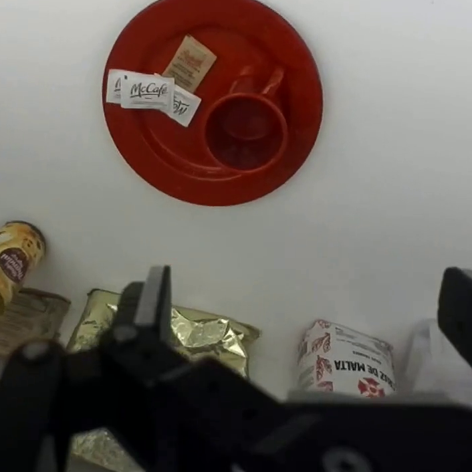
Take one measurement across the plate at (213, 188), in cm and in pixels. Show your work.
Actual span ≈ 26.0 cm
Edge pixels: (103, 98), (323, 98)
Apparent span = 323 − 103 = 220 px
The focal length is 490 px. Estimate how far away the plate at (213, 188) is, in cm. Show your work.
Distance from the camera = focal length × actual span / apparent span = 490 × 26.0 / 220 = 57.9 cm
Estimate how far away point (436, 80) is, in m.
0.531
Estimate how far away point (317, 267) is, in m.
0.692
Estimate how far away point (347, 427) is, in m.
0.087
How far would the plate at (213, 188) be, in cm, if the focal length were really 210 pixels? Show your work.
Distance from the camera = focal length × actual span / apparent span = 210 × 26.0 / 220 = 24.8 cm
